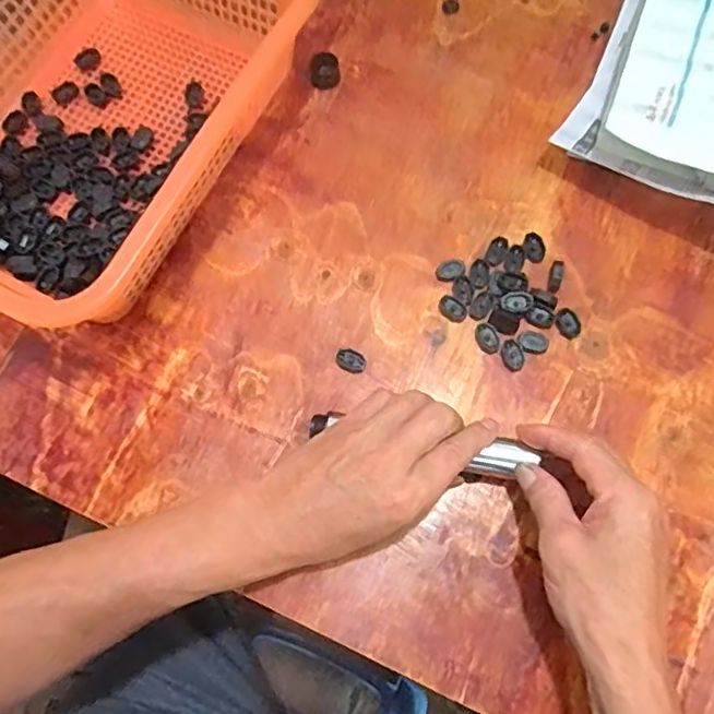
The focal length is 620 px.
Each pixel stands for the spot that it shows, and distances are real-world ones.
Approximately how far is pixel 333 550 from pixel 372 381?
0.421ft

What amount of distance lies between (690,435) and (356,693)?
2.428 ft

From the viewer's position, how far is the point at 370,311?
460 millimetres

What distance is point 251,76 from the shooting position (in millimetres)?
421

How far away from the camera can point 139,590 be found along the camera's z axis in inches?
13.63

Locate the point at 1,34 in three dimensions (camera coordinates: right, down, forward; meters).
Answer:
(-0.281, -0.255, 0.488)

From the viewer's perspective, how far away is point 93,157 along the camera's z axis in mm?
498

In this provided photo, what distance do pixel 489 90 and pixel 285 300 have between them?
251 mm

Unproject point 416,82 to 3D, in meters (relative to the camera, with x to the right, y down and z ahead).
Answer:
(0.050, -0.233, 0.523)

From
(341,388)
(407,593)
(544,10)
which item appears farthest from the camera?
(544,10)

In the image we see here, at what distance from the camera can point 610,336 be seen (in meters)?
0.449

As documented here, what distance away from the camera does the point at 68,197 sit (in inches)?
19.19

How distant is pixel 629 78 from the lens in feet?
1.437

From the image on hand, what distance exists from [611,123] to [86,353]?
418mm

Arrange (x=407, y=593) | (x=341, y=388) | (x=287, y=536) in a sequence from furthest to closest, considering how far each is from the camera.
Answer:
(x=341, y=388), (x=407, y=593), (x=287, y=536)

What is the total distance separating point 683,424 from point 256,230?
34.4 cm

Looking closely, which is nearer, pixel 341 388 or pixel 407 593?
pixel 407 593

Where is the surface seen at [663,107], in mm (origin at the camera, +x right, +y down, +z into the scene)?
(216, -176, 435)

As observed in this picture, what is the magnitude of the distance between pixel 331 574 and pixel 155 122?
0.381m

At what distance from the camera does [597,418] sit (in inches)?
16.98

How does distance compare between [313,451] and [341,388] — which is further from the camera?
[341,388]

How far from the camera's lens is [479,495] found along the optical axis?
1.363 feet
